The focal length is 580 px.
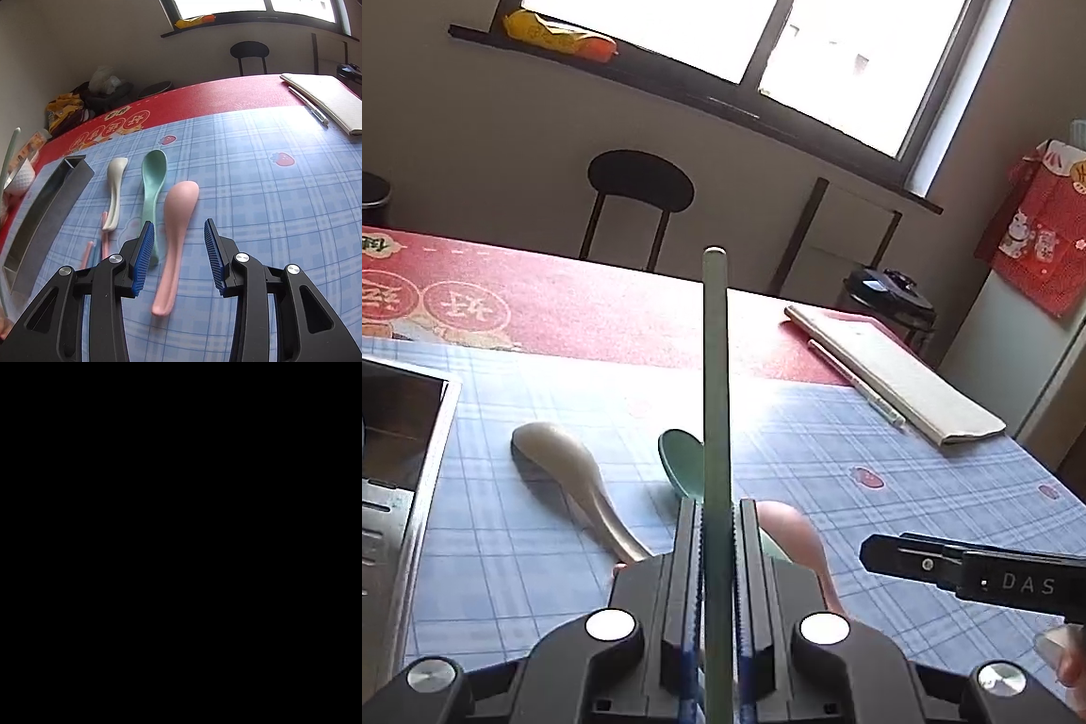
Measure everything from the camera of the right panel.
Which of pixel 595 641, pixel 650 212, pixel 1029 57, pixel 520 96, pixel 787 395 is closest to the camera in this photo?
pixel 595 641

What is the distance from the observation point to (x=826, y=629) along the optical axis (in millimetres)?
78

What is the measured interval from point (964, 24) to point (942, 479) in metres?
1.807

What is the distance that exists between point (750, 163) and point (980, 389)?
1.114 meters

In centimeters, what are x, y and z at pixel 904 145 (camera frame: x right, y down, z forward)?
(61.2, -73.1, 180.6)

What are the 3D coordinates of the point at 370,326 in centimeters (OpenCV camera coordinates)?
(-23.6, -2.4, 33.7)

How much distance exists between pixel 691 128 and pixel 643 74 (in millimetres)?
181

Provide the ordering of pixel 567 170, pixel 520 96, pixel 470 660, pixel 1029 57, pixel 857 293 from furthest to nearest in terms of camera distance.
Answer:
pixel 1029 57 → pixel 857 293 → pixel 567 170 → pixel 520 96 → pixel 470 660

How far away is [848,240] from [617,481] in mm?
1535

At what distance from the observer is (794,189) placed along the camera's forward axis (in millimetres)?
1538

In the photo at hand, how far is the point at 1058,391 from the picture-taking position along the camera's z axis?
5.432 ft

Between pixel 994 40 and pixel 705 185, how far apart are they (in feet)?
3.730

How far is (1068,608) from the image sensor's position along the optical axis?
167 millimetres

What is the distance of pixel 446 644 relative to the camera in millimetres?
183

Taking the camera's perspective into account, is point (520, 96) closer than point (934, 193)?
Yes

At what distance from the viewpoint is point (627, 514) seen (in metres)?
0.294

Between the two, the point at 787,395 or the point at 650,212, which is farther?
the point at 650,212

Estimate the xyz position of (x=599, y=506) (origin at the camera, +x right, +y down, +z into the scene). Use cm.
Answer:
(-6.1, 7.2, 27.8)

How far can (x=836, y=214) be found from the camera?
5.419 feet

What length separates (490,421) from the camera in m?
0.312

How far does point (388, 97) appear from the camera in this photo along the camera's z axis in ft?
3.077

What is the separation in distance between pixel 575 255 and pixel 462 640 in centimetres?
121.7

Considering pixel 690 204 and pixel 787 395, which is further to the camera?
pixel 690 204
